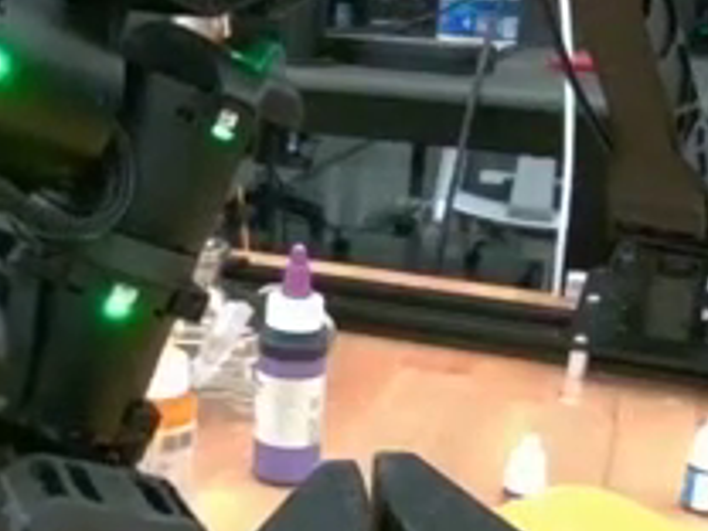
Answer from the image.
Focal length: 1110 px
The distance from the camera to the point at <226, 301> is 701 millimeters.
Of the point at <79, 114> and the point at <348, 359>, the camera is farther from the point at <348, 359>.
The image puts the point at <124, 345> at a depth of 315 millimeters.
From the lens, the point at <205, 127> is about 308 millimeters away.
